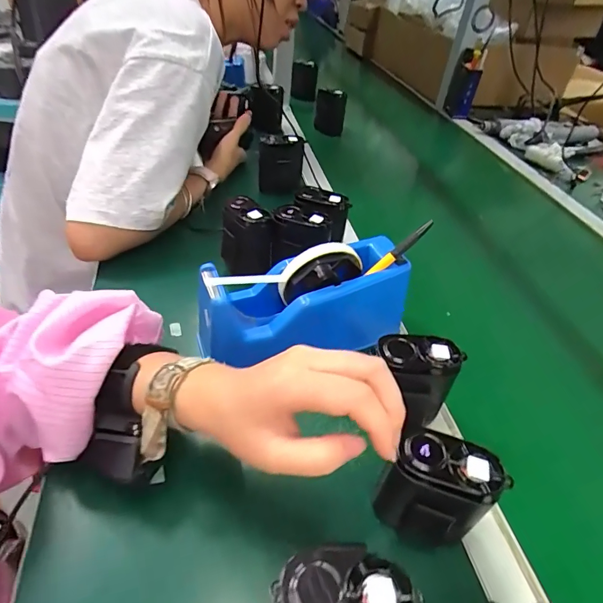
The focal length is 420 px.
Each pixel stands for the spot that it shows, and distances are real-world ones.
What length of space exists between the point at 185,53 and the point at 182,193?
156 millimetres

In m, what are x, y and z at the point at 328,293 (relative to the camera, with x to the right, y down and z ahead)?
(0.024, -0.007, 0.373)

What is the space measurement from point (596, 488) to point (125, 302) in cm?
114.3

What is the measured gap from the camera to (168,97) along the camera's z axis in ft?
1.552

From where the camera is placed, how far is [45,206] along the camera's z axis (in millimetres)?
557

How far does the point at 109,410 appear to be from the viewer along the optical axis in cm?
29.0

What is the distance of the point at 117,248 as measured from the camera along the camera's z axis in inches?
18.85

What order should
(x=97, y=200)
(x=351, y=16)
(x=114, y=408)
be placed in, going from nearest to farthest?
(x=114, y=408) < (x=97, y=200) < (x=351, y=16)

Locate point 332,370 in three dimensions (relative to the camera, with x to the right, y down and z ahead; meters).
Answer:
(0.016, 0.036, 0.218)

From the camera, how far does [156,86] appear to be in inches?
18.30

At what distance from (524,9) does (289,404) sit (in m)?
1.322

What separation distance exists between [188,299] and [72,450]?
22.5 cm

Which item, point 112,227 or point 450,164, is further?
point 450,164

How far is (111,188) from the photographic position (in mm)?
456

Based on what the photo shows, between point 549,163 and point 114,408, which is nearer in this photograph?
point 114,408

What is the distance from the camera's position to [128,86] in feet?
1.494

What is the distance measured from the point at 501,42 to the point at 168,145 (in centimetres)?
109.0

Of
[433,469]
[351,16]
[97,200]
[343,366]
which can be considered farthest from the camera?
[351,16]

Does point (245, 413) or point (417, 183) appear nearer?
point (245, 413)

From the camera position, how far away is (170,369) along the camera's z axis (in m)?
0.275

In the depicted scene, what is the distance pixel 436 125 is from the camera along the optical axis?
1.228m

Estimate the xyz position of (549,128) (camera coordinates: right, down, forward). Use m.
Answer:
(0.593, -0.413, 0.992)
